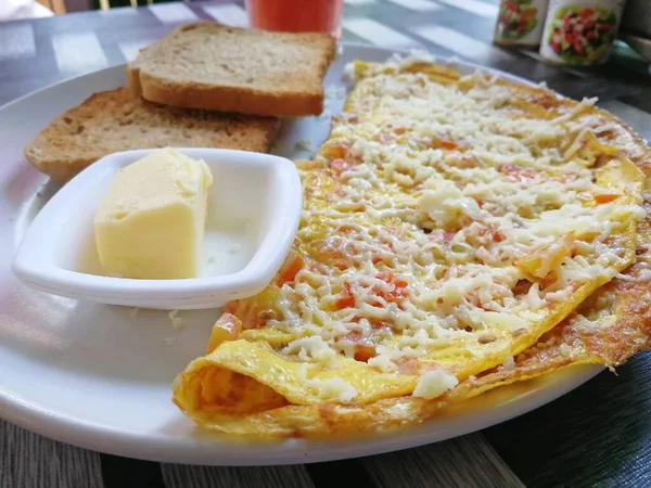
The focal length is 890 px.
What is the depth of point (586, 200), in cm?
26.7
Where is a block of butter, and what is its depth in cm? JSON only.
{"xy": [154, 218], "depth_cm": 24.0}
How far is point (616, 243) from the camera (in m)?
0.242
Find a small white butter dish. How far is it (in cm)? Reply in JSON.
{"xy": [228, 233], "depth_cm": 27.1}
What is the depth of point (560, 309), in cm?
22.0
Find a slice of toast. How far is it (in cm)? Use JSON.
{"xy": [138, 131], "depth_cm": 33.2}
